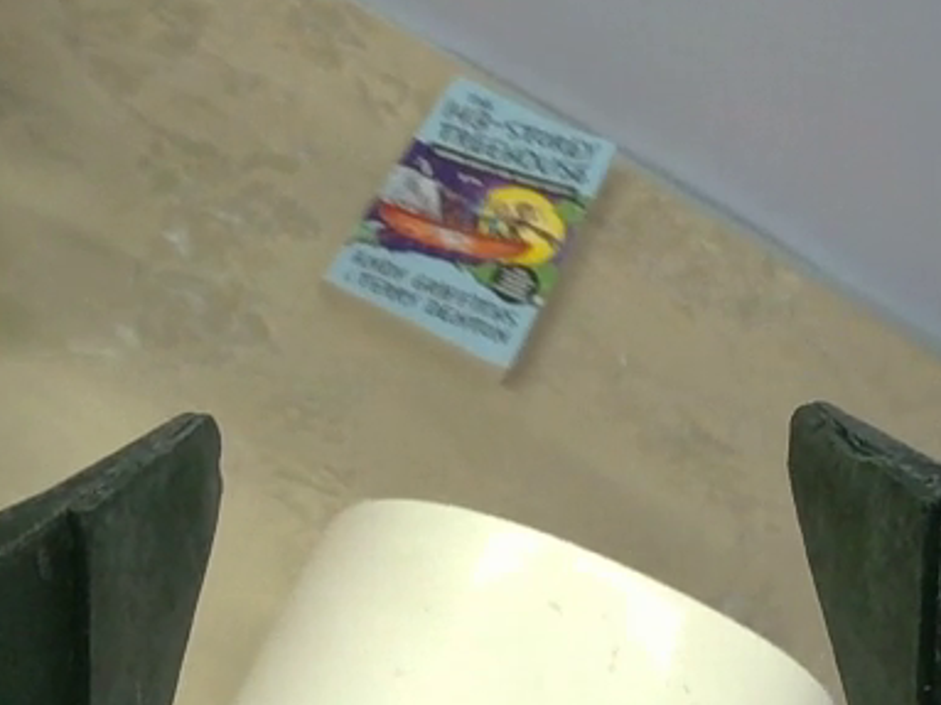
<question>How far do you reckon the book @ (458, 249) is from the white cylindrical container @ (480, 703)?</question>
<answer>The real-world distance between the book @ (458, 249) and the white cylindrical container @ (480, 703) is approximately 0.375 m.</answer>
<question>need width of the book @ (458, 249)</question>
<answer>The real width of the book @ (458, 249) is roughly 0.129 m.</answer>
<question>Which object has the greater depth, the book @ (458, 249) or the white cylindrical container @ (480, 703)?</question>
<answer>Of the book @ (458, 249) and the white cylindrical container @ (480, 703), the one sitting further away is the book.</answer>
